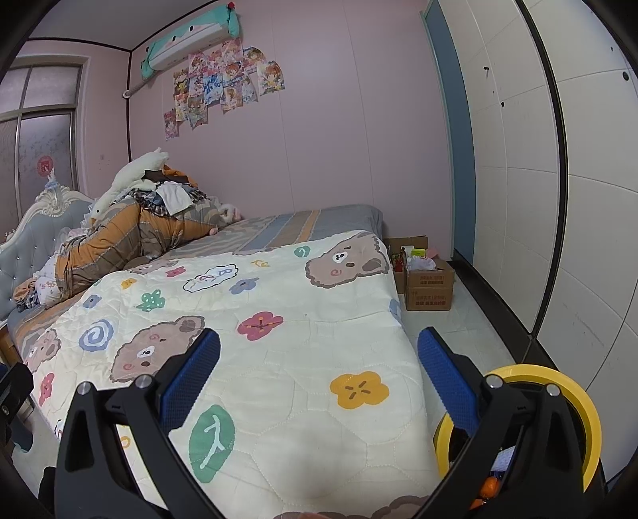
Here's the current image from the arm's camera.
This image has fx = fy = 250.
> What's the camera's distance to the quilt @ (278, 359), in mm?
318 millimetres
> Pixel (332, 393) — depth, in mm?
254 millimetres
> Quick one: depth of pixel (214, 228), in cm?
157.6 centimetres
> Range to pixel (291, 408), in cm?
23.5 centimetres
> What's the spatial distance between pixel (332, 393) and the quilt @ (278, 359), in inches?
3.8 inches
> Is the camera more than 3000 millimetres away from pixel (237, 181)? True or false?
False
